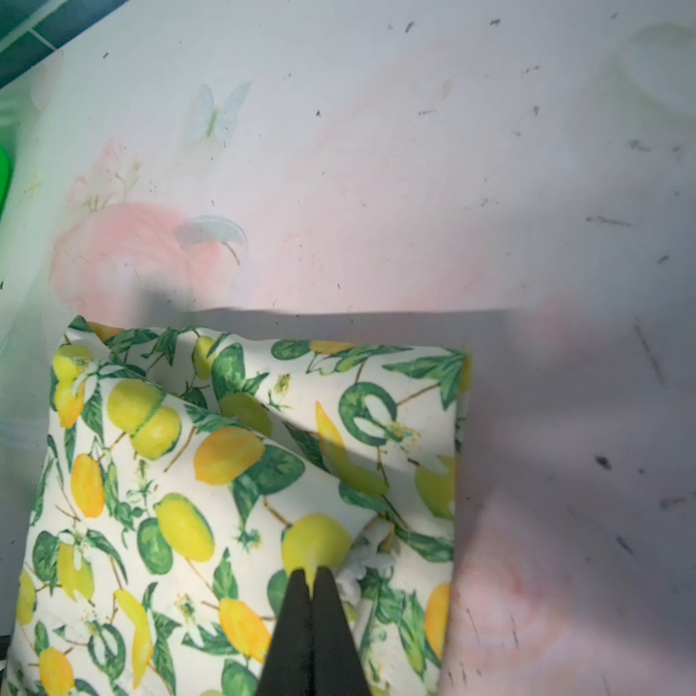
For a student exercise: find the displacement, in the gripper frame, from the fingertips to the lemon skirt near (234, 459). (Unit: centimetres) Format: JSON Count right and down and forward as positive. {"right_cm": -2.1, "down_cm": -0.8, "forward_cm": 3.5}
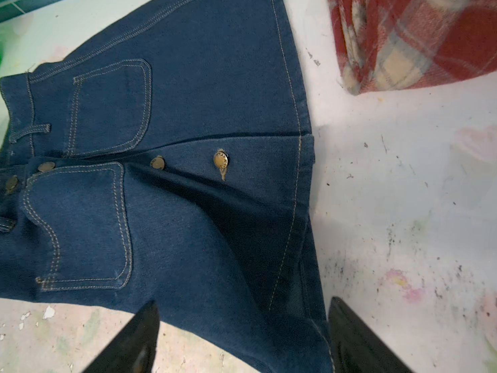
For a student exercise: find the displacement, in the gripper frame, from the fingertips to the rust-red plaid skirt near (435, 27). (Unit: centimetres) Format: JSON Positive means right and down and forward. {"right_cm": 17.6, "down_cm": -11.2, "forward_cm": 17.3}
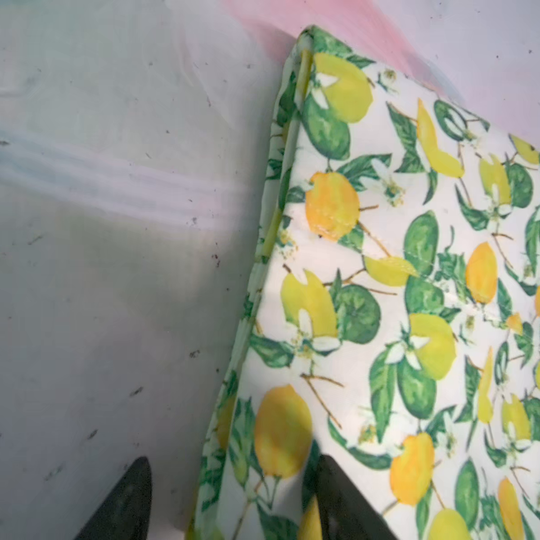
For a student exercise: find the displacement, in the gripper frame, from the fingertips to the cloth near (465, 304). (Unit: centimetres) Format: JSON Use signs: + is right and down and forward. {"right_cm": 10.4, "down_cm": -2.5, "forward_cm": 5.3}
